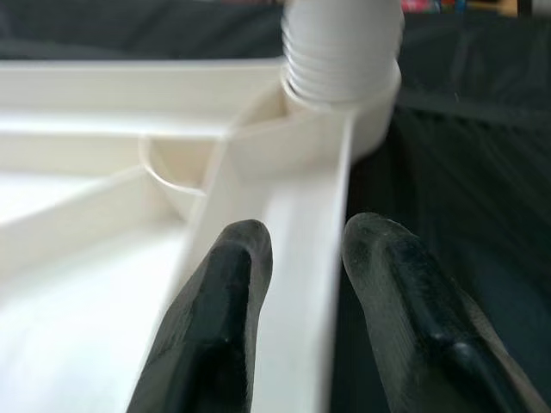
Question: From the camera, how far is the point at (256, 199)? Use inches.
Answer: 7.7 inches

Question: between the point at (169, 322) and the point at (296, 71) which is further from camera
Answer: the point at (296, 71)

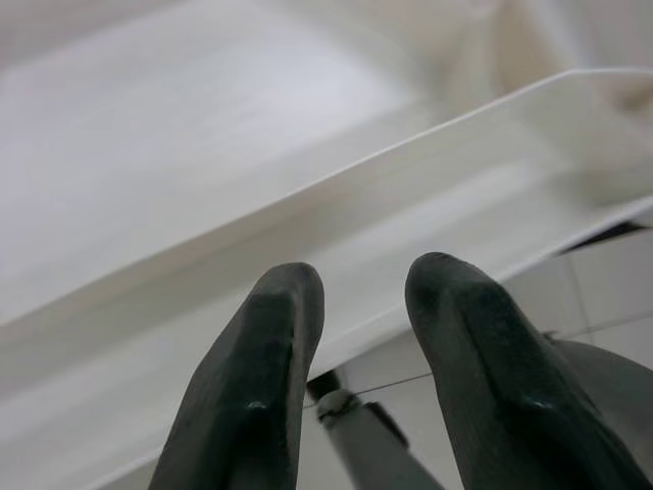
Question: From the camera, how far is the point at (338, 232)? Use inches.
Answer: 6.2 inches

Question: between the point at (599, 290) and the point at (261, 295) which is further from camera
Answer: the point at (599, 290)

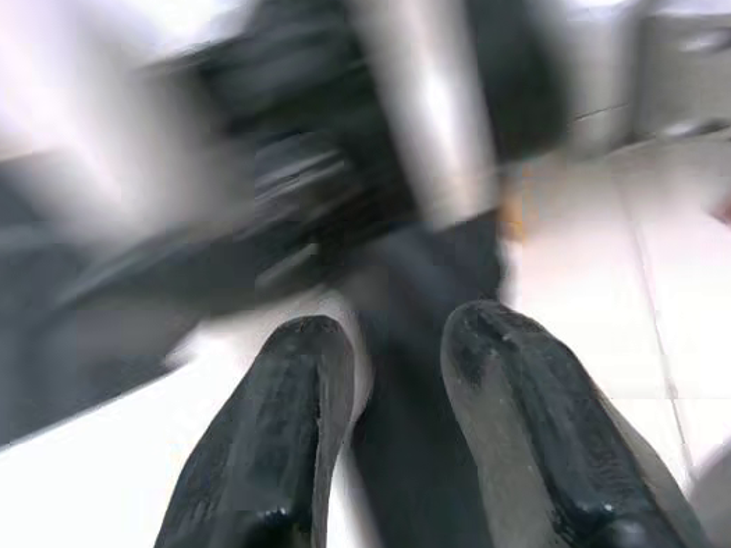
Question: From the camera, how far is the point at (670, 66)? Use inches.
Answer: 4.6 inches

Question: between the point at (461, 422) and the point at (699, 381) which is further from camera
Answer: the point at (699, 381)

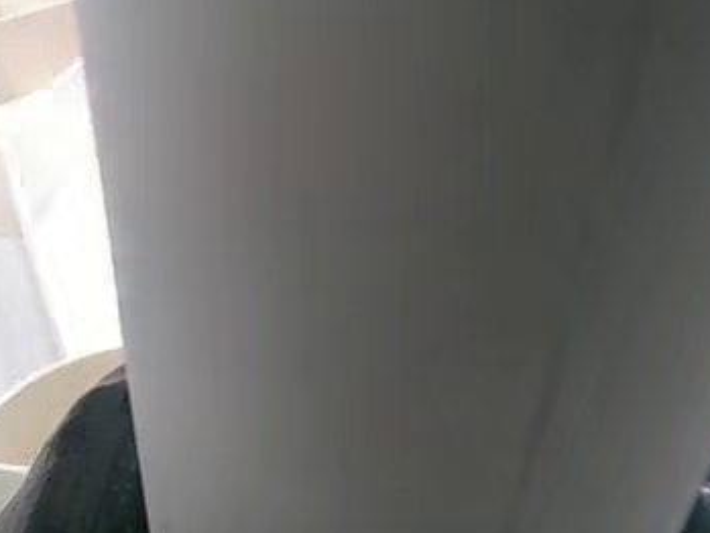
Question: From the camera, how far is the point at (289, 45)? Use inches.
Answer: 1.8 inches

